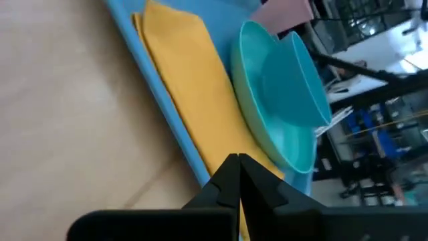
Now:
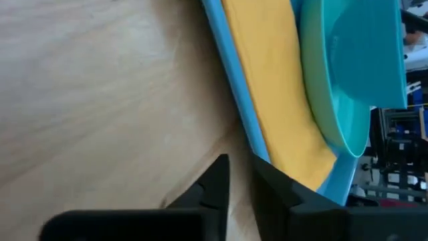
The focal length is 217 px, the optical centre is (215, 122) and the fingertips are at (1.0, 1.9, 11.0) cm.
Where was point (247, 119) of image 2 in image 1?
[184, 143]
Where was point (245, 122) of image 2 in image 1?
[183, 146]
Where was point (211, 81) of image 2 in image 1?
[152, 117]
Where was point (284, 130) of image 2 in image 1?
[226, 151]
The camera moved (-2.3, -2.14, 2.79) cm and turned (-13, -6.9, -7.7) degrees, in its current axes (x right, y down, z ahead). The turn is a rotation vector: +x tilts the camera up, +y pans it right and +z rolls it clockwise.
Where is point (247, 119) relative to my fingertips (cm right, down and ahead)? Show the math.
In image 1: (184, 143)
Lens distortion: small
Without the rotation = (184, 143) rotated by (13, 6.9, 7.7) degrees = (211, 91)
Parallax in x = 211 - 247 = -36 px
Pixels from centre = 211 - 215 = -4 px
Depth = (focal length × move right - pixels from centre × move ahead) / parallax = (217 × (-2.3) - (-4) × 2.79) / (-36) = (-499.1 - (-11.16)) / (-36) = -487.94 / (-36) = 13.6 cm
Right of the camera = (x - centre x) × depth / focal length = (247 - 215) × 13.6 / 217 = 2.0 cm
Down from the camera = (y - centre y) × depth / focal length = (119 - 122) × 13.6 / 217 = -0.2 cm
Offset = (right, down, depth) - fingertips = (2.0, -0.2, 13.6) - (1.0, 1.9, 11.0) = (1.0, -2.1, 2.6) cm
Would the fingertips close on that exact spot? no
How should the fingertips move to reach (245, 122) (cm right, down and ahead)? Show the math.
In image 1: (183, 146)
Lens distortion: small
Without the rotation = (183, 146) rotated by (13, 6.9, 7.7) degrees = (210, 94)
Parallax in x = 210 - 245 = -35 px
Pixels from centre = 210 - 215 = -5 px
Depth = (focal length × move right - pixels from centre × move ahead) / parallax = (217 × (-2.3) - (-5) × 2.79) / (-35) = (-499.1 - (-13.95)) / (-35) = -485.15 / (-35) = 13.9 cm
Right of the camera = (x - centre x) × depth / focal length = (245 - 215) × 13.9 / 217 = 1.9 cm
Down from the camera = (y - centre y) × depth / focal length = (122 - 122) × 13.9 / 217 = 0.0 cm
Offset = (right, down, depth) - fingertips = (1.9, 0.0, 13.9) - (1.0, 1.9, 11.0) = (0.9, -1.9, 2.9) cm
Would the fingertips close on that exact spot? no
